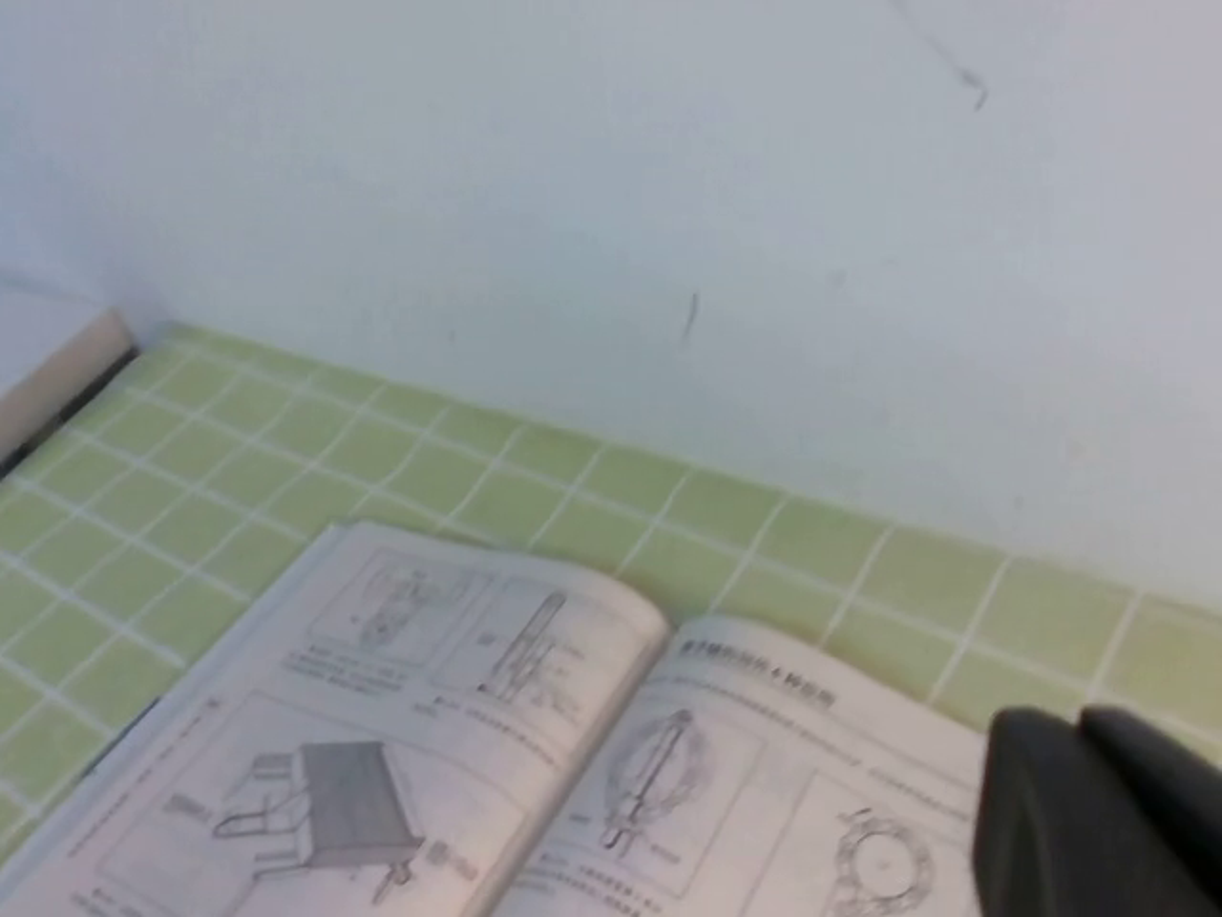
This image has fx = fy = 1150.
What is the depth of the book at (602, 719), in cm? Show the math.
True span ≈ 31.4 cm
Edges: (142, 719), (946, 719)
Apparent span = 946 - 142 = 804 px
Depth = focal length × true span / apparent span = 1150 × 31.4 / 804 = 44.9 cm
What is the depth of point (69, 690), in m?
0.50
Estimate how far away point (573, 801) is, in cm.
38.7
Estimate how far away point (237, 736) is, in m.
0.45
